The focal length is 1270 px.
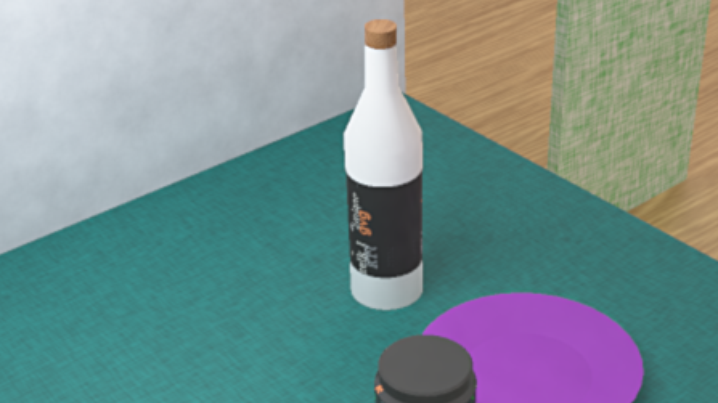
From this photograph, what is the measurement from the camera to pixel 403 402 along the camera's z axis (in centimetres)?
103.4

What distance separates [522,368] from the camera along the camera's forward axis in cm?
122.3

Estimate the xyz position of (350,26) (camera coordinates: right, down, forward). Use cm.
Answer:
(-1.0, -22.1, 162.5)

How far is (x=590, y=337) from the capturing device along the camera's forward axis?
1249 millimetres

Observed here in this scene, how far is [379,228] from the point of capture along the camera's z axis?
1263 millimetres

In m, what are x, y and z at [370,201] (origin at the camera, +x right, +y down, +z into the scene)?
(0.011, 0.000, 1.249)

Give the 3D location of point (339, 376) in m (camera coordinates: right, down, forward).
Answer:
(-0.019, 0.170, 1.229)

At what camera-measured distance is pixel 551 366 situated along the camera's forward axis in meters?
1.224

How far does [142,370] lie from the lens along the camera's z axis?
1.248 m

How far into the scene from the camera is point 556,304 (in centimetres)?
128.6

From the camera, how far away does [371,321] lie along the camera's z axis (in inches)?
51.18

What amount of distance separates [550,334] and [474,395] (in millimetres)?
231

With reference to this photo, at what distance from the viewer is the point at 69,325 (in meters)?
1.313
